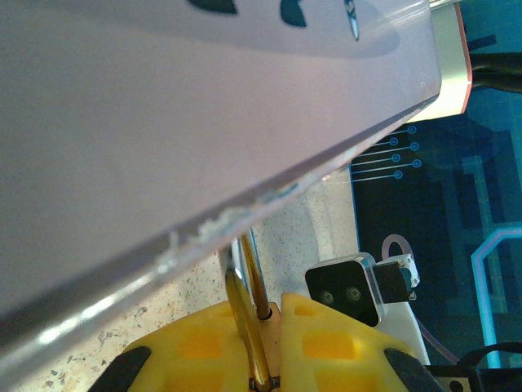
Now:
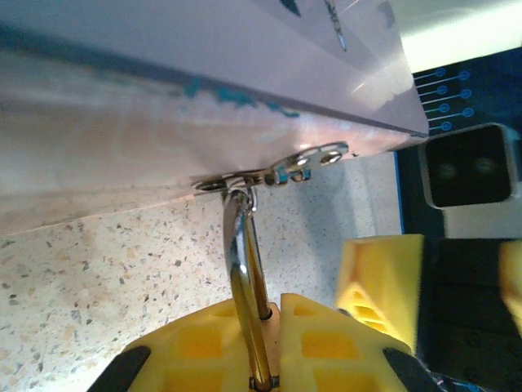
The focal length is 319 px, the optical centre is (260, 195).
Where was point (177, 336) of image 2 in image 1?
on the gripper
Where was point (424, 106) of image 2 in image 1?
[378, 155]
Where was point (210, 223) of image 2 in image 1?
hidden
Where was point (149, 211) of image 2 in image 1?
[135, 334]
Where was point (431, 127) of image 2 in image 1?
[384, 175]
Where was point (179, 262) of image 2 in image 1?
hidden
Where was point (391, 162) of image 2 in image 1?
[350, 209]
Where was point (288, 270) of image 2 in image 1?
hidden
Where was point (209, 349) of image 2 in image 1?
on the gripper
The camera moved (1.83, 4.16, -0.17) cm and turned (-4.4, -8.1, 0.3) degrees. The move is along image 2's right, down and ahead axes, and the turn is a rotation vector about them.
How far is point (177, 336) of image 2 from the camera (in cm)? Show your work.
Same point in image 1: it moves with the camera, so can't triangulate
Depth by eye ≈ 6.6 cm
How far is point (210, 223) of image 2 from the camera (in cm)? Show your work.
Same point in image 1: hidden, so can't triangulate
Depth by eye ≈ 18.1 cm
